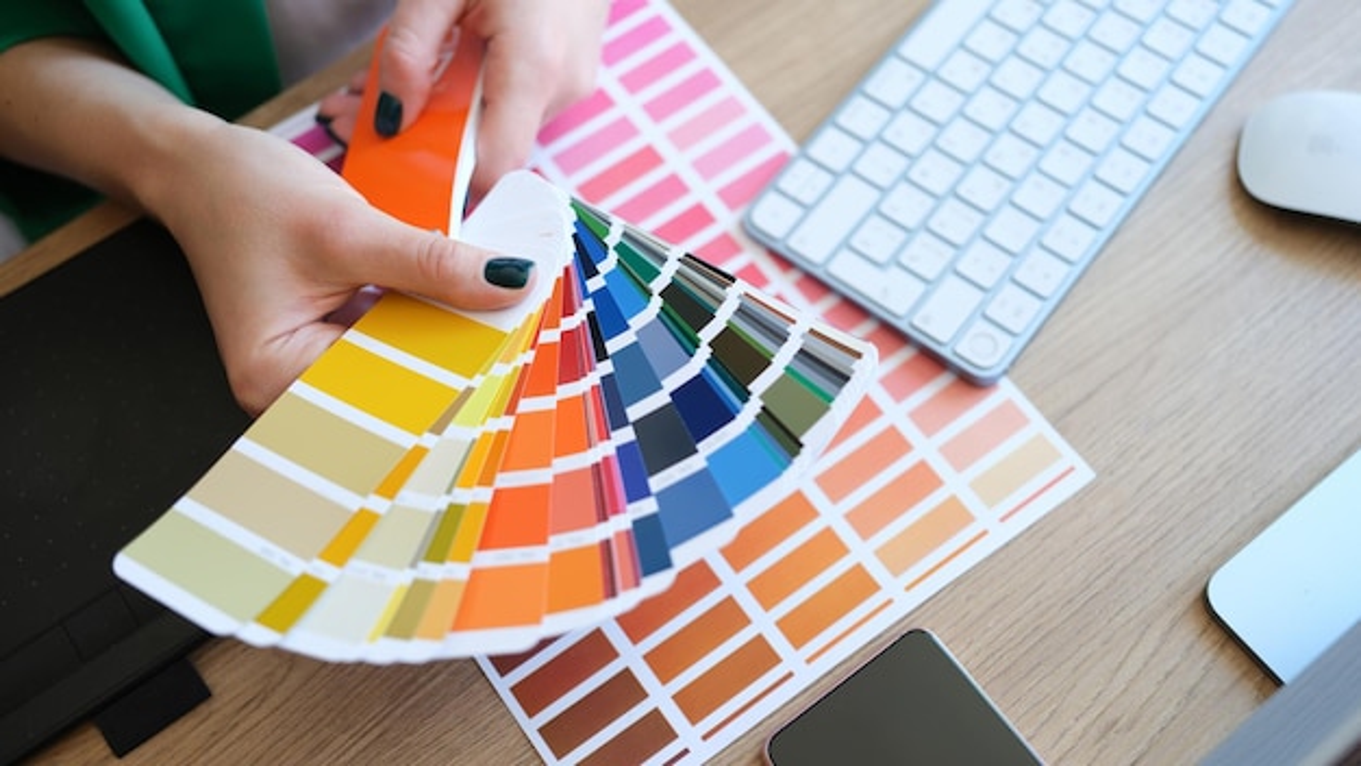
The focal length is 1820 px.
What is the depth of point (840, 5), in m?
0.591
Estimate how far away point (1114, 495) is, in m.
0.520
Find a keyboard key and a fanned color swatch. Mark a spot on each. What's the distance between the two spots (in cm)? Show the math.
Keyboard key: at (833, 218), depth ≈ 55.3 cm
Fanned color swatch: at (507, 447), depth ≈ 45.8 cm
Offset across the image ≈ 11.1 cm
Depth offset = 55.3 - 45.8 = 9.5 cm
Straight-line distance = sqrt(offset across the image^2 + depth offset^2) = sqrt(11.1^2 + 9.5^2) = 14.6 cm
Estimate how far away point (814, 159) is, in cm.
56.1
